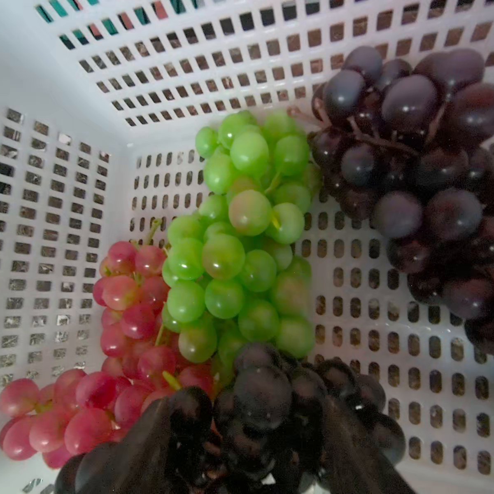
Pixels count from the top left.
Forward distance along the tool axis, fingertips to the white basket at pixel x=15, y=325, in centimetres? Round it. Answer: 7 centimetres.
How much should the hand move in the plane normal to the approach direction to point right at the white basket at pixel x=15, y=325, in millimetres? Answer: Left by 139 millimetres; down by 23 millimetres.
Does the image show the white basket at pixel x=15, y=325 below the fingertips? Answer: No.
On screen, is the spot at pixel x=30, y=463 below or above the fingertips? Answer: Below.
